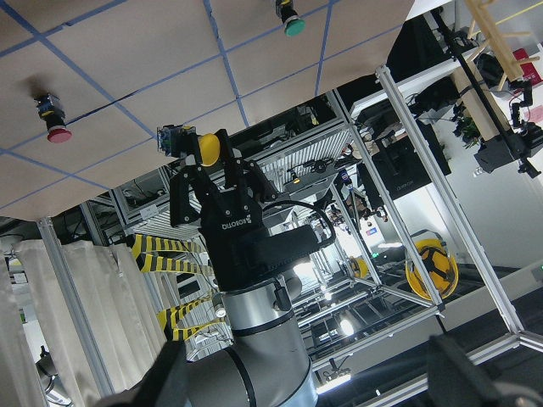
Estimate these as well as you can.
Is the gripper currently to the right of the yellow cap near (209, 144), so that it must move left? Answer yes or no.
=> Yes
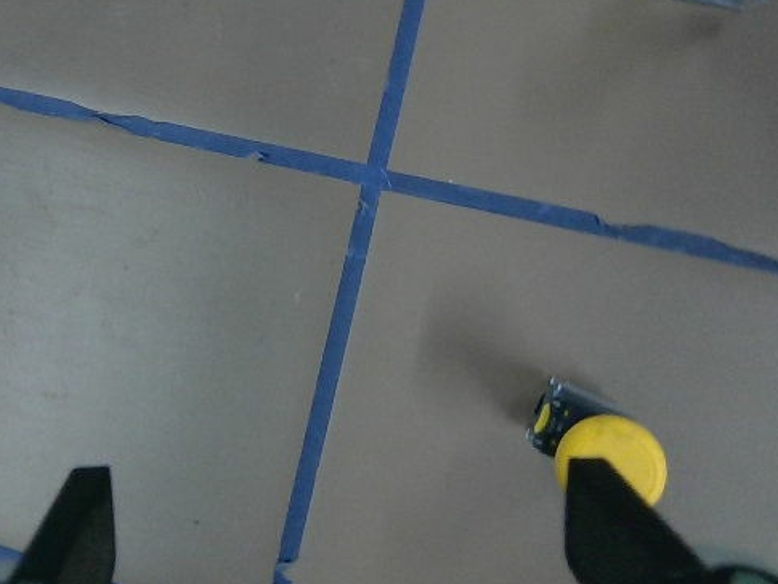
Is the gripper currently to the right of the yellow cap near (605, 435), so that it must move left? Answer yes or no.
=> No
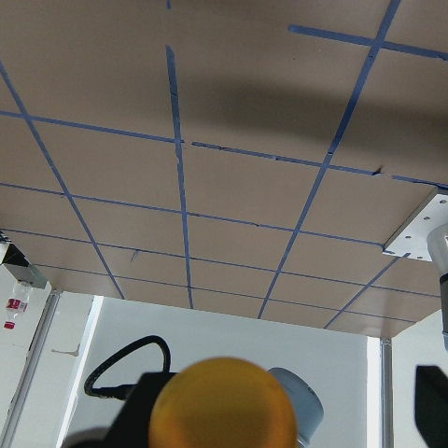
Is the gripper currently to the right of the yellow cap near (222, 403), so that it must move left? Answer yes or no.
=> Yes
